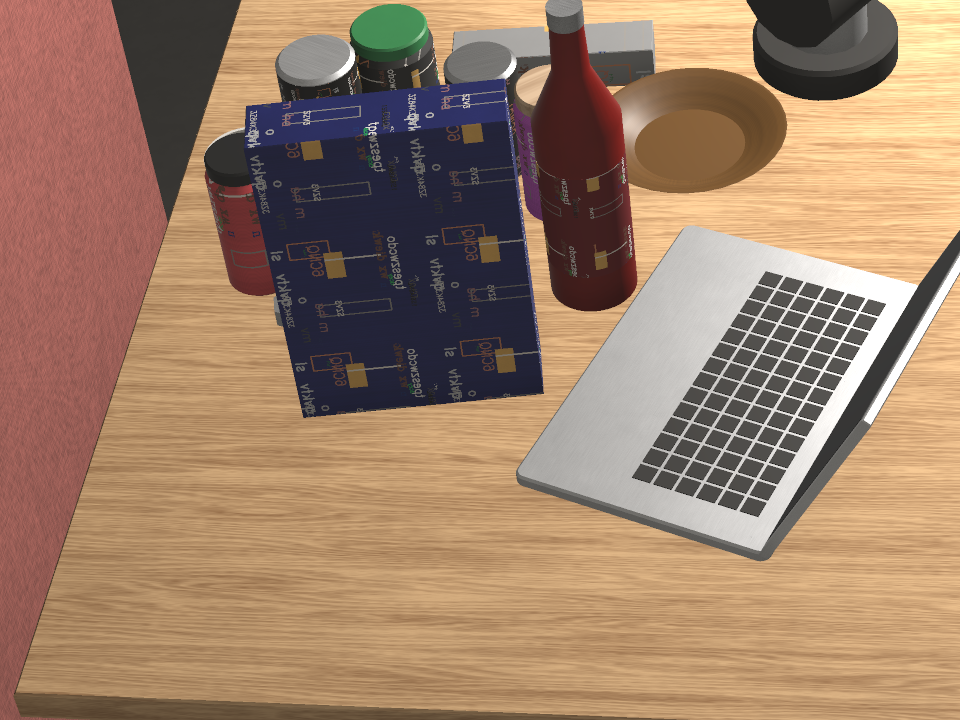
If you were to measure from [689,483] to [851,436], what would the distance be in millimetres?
233

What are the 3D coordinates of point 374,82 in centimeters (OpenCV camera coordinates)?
(-9.7, -25.6, 248.3)

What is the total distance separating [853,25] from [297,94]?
51.6 centimetres

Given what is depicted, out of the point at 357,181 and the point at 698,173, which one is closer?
the point at 357,181

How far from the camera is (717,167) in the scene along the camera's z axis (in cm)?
244.4

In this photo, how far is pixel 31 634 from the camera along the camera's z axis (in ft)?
9.040

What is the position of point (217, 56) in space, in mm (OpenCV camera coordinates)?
(-408, -472, 4185)

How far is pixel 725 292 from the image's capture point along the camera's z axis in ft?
7.589

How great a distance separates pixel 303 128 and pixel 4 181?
663mm

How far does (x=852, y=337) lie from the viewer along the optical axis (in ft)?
7.399

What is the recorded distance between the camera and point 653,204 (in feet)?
7.952

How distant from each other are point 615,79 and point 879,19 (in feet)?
0.830

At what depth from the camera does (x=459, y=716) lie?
203.6 centimetres

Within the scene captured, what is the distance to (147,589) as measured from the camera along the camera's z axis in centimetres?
215.7

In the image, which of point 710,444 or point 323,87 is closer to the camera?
point 710,444

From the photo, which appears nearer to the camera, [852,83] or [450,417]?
[450,417]

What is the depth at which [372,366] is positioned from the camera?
2237 millimetres
